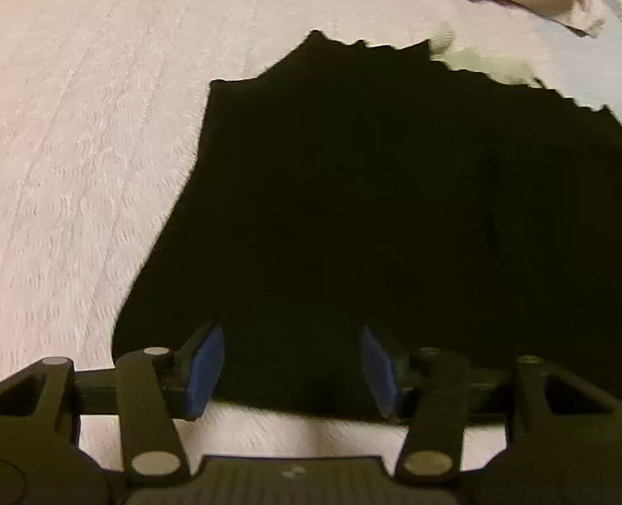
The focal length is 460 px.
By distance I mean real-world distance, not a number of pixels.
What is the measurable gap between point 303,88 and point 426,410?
298 mm

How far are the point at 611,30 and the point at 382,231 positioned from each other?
543mm

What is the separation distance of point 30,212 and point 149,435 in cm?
25.6

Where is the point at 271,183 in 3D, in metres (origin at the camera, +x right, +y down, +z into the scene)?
(-0.025, -0.044, 0.294)

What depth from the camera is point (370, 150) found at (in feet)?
1.039

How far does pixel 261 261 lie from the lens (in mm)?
270

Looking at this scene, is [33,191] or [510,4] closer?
[33,191]

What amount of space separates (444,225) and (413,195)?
29 mm

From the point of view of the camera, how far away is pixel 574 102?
0.389 meters

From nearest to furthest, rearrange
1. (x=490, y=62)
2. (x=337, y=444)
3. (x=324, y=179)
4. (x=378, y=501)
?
(x=378, y=501) → (x=337, y=444) → (x=324, y=179) → (x=490, y=62)

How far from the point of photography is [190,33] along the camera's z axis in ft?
1.188

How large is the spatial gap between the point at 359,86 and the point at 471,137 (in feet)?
0.313

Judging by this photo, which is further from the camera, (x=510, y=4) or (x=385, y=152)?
(x=510, y=4)

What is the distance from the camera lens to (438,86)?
1.169 ft

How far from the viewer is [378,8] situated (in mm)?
419

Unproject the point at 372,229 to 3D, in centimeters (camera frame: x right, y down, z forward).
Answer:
(3.8, -1.4, 28.9)

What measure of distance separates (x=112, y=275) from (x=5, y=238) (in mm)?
83

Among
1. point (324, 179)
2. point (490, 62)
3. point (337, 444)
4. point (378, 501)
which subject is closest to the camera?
point (378, 501)

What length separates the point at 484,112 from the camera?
35.1 centimetres

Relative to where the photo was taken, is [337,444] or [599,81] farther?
[599,81]

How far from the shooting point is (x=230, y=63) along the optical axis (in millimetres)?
351

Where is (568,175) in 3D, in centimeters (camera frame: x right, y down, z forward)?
(21.5, -6.2, 34.0)

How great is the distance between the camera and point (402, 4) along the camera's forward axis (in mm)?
431
